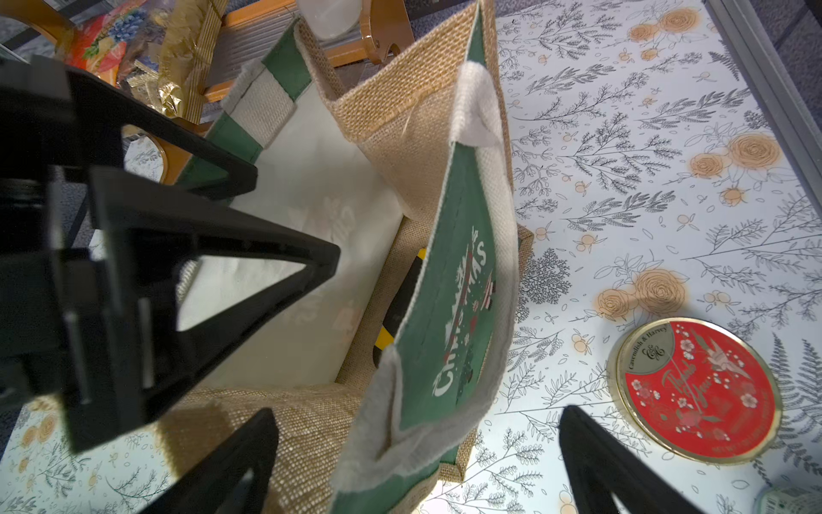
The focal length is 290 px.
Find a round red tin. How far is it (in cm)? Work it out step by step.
Location: (692, 382)
Edge pixels: (659, 443), (735, 336)
Span in pixels = √((735 - 659)² + (443 - 336)²) = 131 px
Real span ≈ 10.0 cm
Depth = focal length × real span / span in pixels = 290 × 10.0 / 131 = 22.1 cm
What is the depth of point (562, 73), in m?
0.400
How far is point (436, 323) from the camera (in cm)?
11.6
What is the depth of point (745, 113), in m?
0.314
